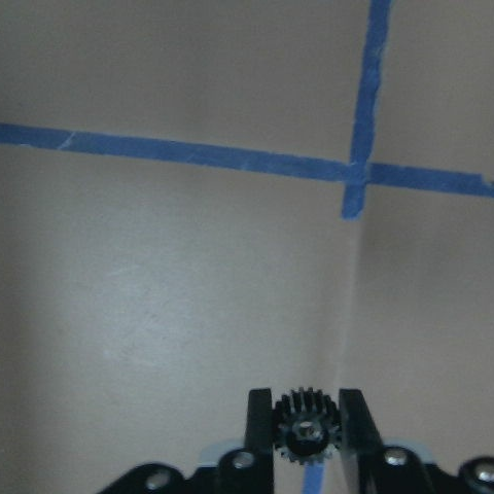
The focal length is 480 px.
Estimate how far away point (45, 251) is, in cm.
24.5
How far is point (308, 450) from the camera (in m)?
0.146
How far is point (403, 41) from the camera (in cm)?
20.6
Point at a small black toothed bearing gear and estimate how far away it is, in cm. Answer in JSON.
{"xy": [307, 421], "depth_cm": 14.4}
